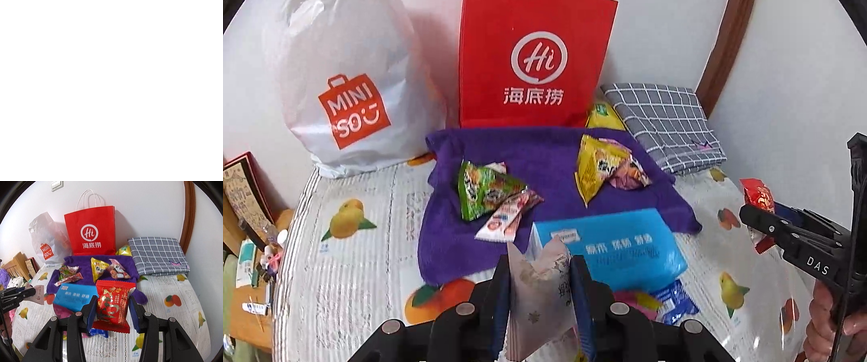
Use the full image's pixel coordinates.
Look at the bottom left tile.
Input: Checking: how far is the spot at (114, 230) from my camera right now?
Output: Roughly 13.4 in
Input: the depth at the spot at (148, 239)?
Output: Roughly 16.4 in
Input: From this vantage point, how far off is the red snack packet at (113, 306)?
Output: Roughly 3.8 in
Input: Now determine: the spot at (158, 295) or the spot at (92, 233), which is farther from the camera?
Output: The spot at (92, 233)
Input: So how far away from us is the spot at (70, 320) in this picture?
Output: Roughly 2.4 in
